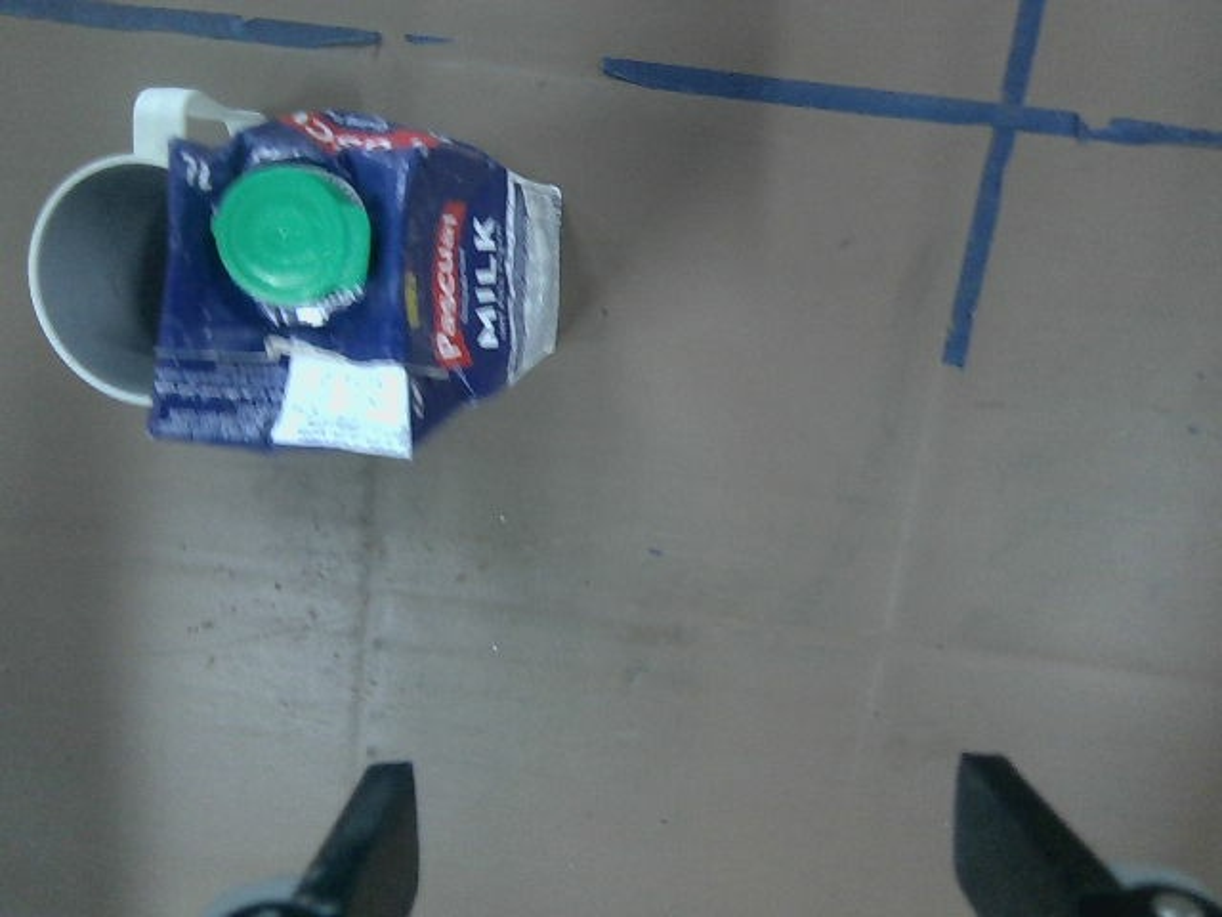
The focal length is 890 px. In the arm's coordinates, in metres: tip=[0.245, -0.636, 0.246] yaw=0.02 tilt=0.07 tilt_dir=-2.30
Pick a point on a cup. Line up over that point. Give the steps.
Cup: pixel (96, 266)
Going straight down, the gripper lands at: (668, 498)
Gap right in the picture ≈ -0.205 m
Gap up in the picture ≈ 0.104 m
Picture right, in the arm's axes = (cos(yaw), sin(yaw)) = (cos(0.02), sin(0.02)) = (1.000, 0.020)
Picture up, in the arm's axes = (-sin(yaw), cos(yaw)) = (-0.020, 1.000)
Move = gap right × picture right + gap up × picture up = -0.205 × (1.000, 0.020) + 0.104 × (-0.020, 1.000) = (-0.207, 0.100) m
New position = tip + move = (0.245, -0.636) + (-0.207, 0.100) = (0.038, -0.536) m
Length of the move = √((-0.207)² + 0.100²) = 0.230 m
Lined up before moving (within 0.02 m)? 0.230 ≥ 0.02, so no
